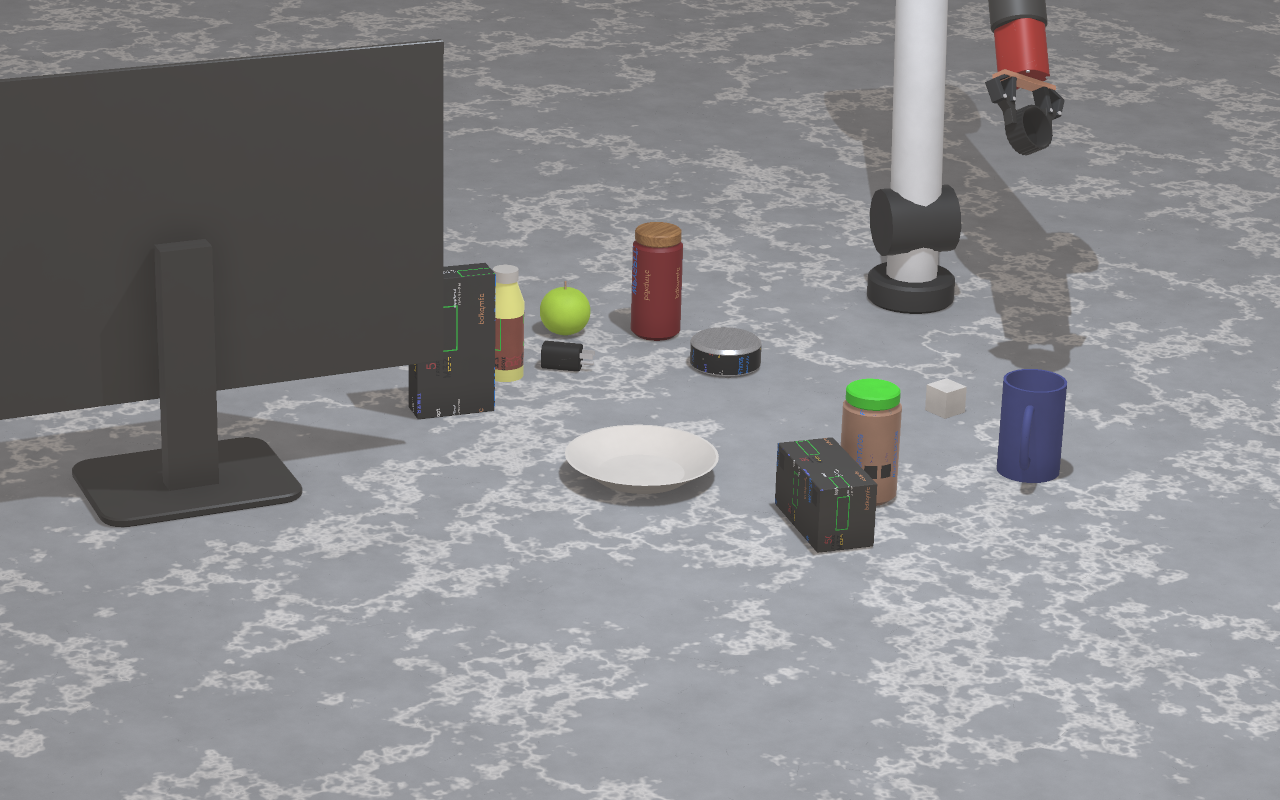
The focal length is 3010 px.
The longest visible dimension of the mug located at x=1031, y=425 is 0.4 feet.
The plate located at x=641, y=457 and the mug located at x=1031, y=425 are 1.4 feet apart.
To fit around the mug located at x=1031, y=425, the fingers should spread 0.2 feet.
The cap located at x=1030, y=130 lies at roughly 11.3 feet from the camera.
